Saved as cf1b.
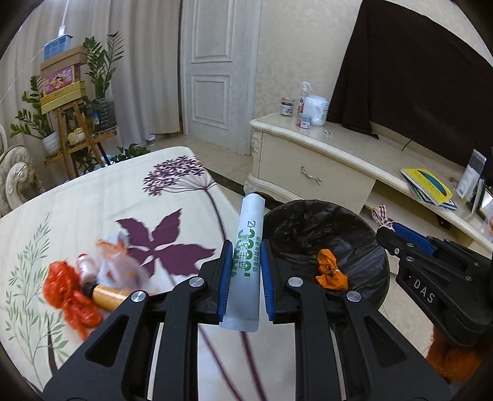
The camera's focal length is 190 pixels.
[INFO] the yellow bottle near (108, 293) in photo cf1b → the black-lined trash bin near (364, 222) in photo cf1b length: 436 mm.
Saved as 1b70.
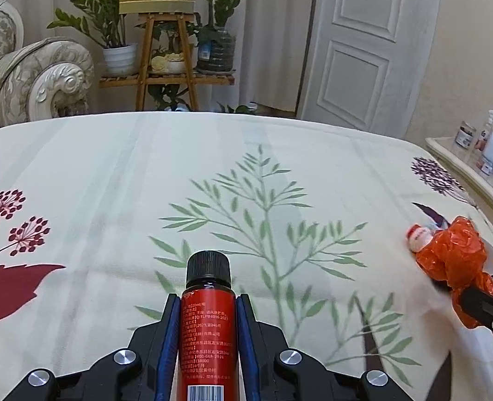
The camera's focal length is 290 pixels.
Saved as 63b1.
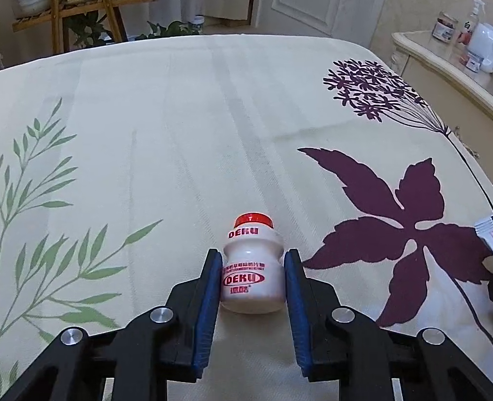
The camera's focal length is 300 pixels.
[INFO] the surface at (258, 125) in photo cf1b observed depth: 897 mm.
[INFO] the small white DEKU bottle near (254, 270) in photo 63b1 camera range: 106 mm.
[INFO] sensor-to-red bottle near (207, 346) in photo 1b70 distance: 92 mm.
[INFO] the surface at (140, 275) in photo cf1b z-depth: 147 mm.
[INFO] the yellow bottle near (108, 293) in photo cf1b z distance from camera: 127 mm.
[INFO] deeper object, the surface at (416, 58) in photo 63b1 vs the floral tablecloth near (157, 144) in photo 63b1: The surface at (416, 58) in photo 63b1.
